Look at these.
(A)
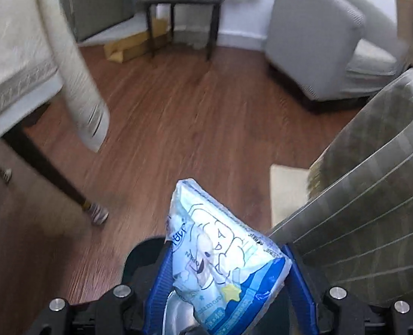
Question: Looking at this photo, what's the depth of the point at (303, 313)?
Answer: ~0.067 m

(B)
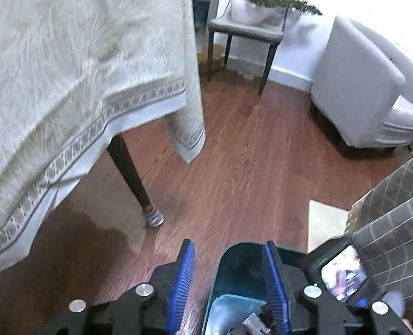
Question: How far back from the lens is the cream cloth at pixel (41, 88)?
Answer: ~0.151 m

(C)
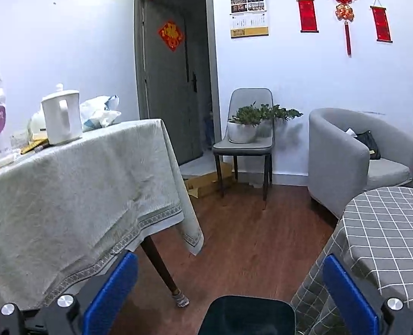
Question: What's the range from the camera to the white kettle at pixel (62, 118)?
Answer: ~0.394 m

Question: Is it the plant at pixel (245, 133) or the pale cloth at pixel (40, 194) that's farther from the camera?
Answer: the plant

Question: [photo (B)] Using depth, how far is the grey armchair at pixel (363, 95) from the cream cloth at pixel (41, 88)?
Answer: ~1.109 m

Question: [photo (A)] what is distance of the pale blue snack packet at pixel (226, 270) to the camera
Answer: ~0.090 m

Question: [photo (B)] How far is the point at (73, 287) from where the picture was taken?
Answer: ~0.522 m

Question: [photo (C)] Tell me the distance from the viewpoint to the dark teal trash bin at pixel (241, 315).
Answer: ~0.553 m

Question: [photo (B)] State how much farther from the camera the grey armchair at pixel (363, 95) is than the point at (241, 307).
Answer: ~0.305 m

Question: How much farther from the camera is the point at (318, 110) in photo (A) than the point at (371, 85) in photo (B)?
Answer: 0.240 m

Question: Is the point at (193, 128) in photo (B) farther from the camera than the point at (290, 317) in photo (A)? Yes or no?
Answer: yes

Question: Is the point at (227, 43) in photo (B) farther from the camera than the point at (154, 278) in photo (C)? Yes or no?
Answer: yes

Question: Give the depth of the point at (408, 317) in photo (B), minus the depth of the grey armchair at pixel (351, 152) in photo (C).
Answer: -0.780 m

